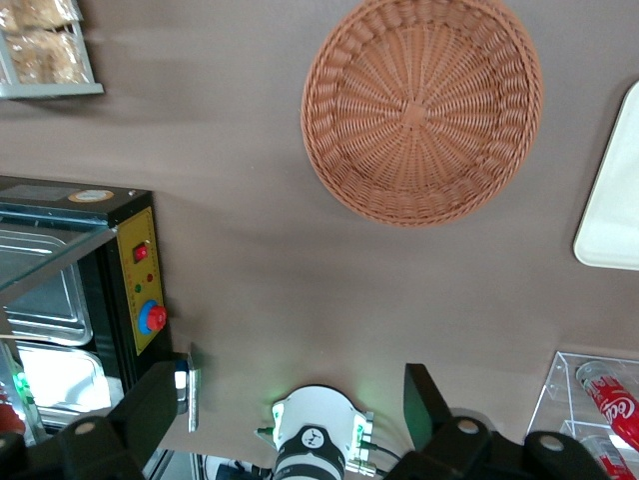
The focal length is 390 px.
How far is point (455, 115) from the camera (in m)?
0.513
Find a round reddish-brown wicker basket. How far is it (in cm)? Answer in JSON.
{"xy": [422, 100], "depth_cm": 51.1}
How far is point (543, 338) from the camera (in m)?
0.647
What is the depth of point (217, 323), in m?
0.727
